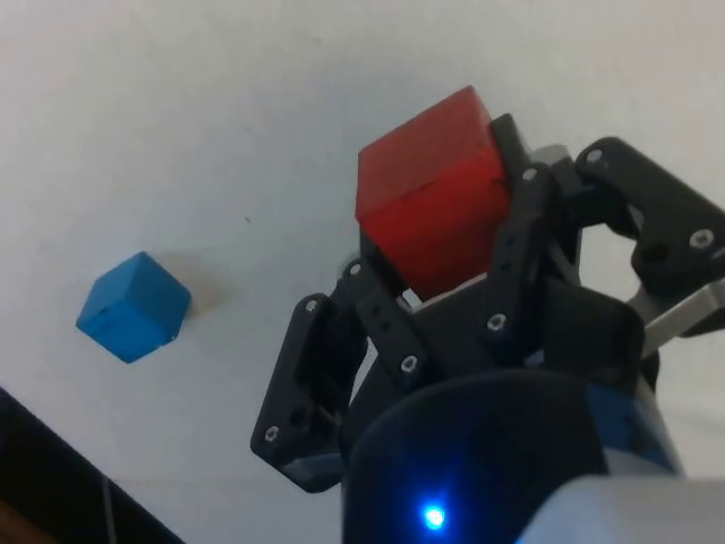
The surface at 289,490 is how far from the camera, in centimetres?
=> I'd estimate 69.3 centimetres.
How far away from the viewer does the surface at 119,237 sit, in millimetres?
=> Its depth is about 490 millimetres.
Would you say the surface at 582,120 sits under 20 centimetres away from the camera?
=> Nope.
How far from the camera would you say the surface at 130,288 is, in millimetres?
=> 470 millimetres, roughly.
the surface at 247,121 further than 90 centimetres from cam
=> Nope.
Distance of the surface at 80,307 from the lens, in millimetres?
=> Approximately 537 millimetres.
